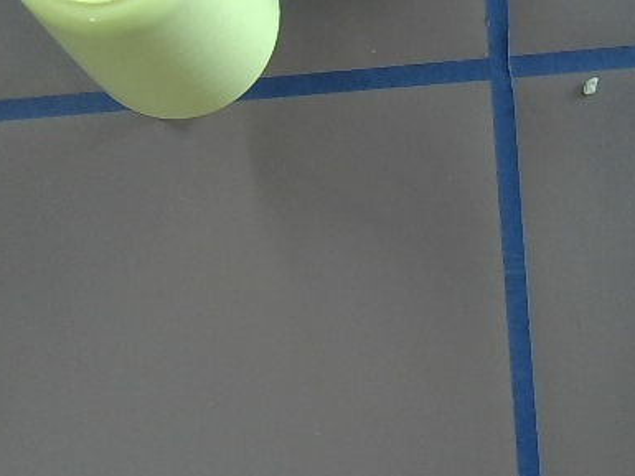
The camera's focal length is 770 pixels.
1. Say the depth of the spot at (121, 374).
36.1 cm
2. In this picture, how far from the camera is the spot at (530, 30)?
34.8 cm
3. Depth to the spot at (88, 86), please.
36.6 cm
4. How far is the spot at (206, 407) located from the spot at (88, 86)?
15.9 cm
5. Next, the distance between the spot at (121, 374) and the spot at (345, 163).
14.4 cm
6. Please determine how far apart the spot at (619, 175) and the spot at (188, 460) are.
23.7 cm
